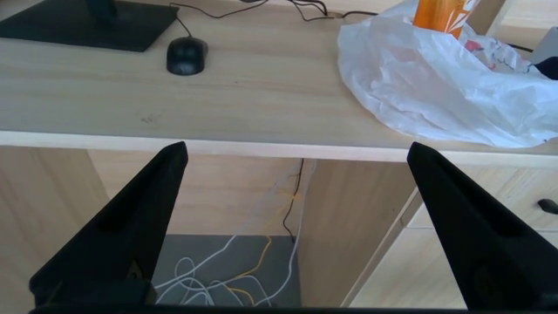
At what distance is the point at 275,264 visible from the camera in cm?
117.5

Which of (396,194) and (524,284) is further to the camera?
(396,194)

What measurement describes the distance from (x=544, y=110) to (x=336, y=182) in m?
0.478

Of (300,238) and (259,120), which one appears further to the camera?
(300,238)

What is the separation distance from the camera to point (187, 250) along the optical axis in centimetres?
118.1

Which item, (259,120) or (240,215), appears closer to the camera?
(259,120)

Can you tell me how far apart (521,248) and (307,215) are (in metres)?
0.962

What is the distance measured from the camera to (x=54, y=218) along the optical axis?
76.1 cm

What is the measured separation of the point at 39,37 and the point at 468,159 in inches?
23.22

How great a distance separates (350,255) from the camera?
61.7cm

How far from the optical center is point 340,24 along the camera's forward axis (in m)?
0.587

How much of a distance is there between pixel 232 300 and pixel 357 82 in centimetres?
98.3

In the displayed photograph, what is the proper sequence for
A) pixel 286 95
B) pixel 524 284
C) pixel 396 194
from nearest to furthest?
pixel 524 284
pixel 286 95
pixel 396 194

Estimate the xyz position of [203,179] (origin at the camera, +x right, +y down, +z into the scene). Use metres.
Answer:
(-0.263, 0.061, 0.999)

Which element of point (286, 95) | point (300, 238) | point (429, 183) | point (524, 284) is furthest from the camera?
point (300, 238)

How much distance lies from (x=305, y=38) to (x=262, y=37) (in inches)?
3.09

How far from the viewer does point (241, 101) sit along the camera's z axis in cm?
34.5

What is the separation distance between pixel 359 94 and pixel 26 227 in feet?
2.633

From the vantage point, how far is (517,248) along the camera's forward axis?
7.5 cm

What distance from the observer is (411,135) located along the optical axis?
0.324 m

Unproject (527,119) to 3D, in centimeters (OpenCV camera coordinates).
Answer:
(22.0, -3.8, 25.2)

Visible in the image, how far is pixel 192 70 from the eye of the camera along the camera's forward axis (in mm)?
379

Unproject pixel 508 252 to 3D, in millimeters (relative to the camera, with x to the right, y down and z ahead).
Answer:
(60, 23, 74)
